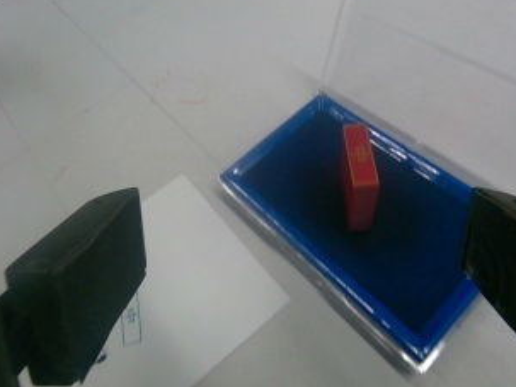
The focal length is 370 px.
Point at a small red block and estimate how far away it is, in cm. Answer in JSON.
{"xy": [360, 178], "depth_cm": 14.6}
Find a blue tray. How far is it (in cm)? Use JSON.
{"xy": [390, 266], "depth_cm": 16.8}
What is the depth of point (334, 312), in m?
0.176
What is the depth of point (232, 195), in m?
0.204
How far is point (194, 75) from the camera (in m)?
0.282
